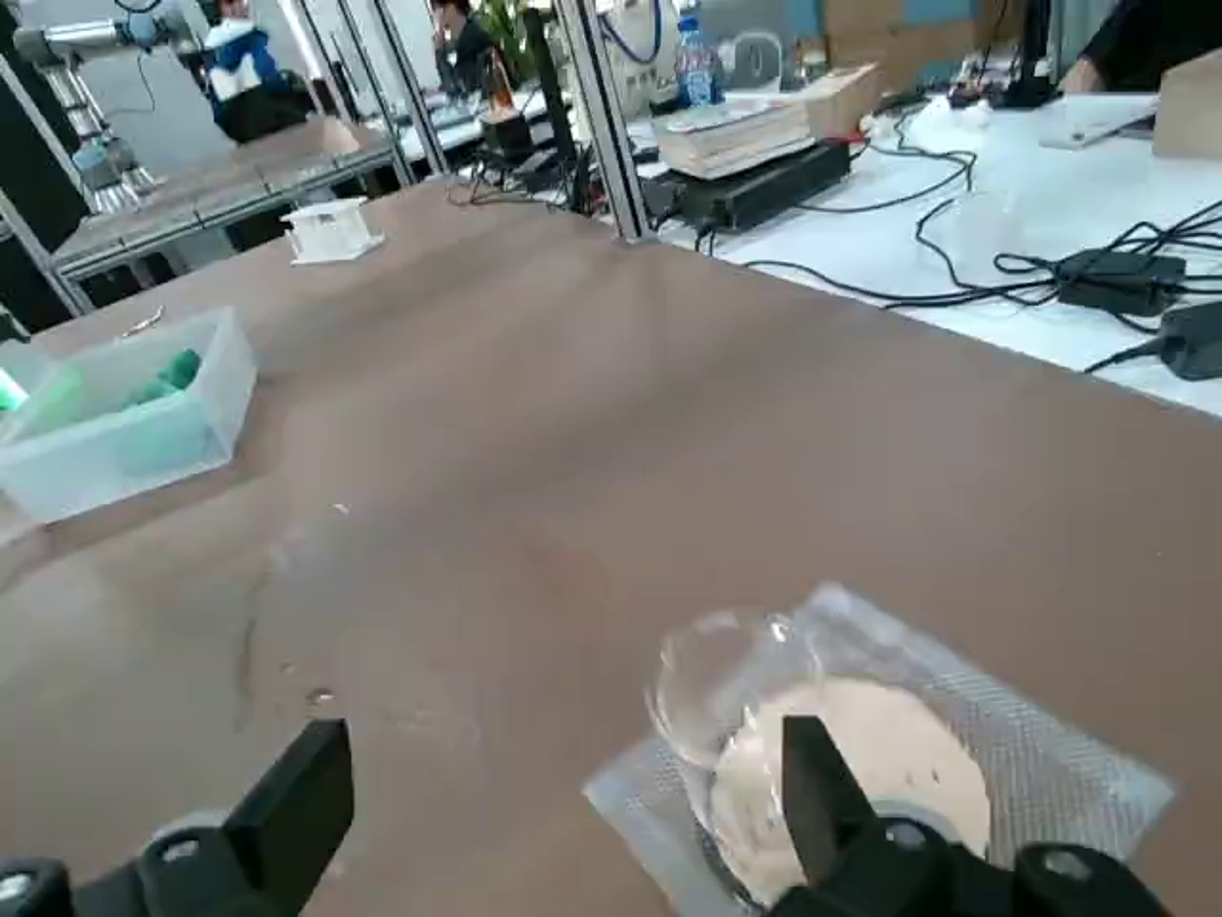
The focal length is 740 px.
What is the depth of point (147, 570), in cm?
71.2
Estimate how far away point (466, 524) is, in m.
0.629
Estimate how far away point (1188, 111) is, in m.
0.844
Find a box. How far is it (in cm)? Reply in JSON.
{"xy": [1190, 96], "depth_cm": 83.8}
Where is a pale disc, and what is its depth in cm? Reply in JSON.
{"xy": [909, 765], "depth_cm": 22.8}
